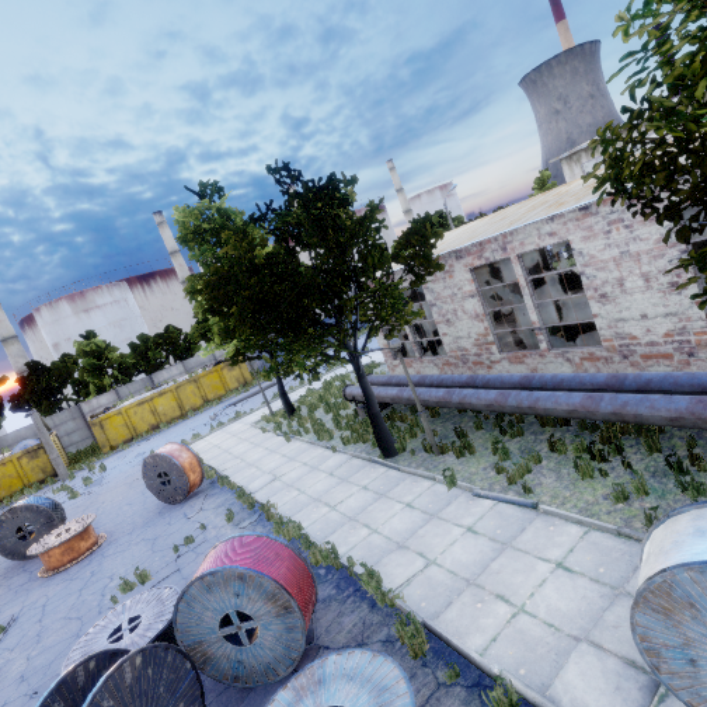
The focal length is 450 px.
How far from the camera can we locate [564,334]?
14.3 metres

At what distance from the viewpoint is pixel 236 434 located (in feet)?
77.9

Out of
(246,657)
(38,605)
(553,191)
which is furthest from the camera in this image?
(553,191)

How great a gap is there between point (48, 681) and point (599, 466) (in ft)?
39.3

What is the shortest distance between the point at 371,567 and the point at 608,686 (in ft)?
13.1

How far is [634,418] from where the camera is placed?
8.51 meters

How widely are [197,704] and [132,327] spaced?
6979 centimetres

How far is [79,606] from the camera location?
12338mm

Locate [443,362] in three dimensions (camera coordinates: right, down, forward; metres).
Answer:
(3.64, 0.32, 17.85)

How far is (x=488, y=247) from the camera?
13.8m

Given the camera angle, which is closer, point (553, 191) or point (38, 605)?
point (38, 605)

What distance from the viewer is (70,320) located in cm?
6394

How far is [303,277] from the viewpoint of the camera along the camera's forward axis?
10.1 meters

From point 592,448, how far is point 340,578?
239 inches

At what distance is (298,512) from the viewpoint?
41.1 feet

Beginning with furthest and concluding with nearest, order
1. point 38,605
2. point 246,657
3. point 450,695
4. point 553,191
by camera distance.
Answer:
1. point 553,191
2. point 38,605
3. point 246,657
4. point 450,695

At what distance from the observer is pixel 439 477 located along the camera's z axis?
433 inches

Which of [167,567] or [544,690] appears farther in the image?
[167,567]

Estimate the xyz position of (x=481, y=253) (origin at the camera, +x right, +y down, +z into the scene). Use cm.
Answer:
(412, -324, 1407)

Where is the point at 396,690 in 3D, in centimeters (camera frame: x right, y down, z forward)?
(50, 382, 530)

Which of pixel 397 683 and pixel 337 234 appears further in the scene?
pixel 337 234

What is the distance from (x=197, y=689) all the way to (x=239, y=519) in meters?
6.90

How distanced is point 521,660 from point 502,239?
34.8 ft
